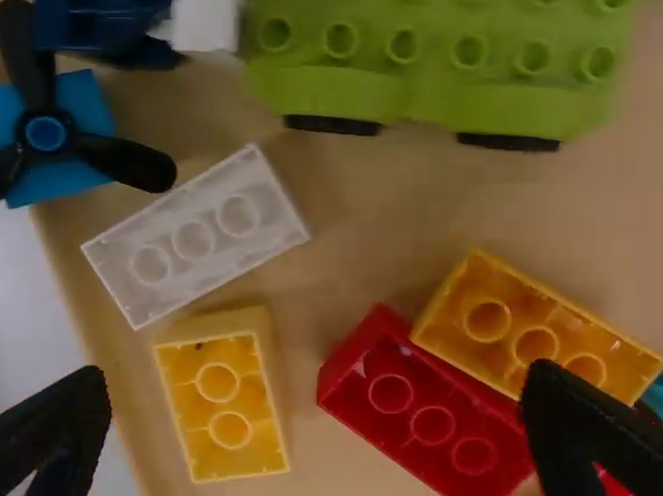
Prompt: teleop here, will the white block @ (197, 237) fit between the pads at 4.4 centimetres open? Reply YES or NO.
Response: YES

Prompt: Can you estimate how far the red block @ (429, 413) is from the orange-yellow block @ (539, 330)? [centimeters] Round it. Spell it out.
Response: Four centimetres

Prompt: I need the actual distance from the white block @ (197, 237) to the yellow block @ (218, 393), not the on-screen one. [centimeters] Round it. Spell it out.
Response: Five centimetres

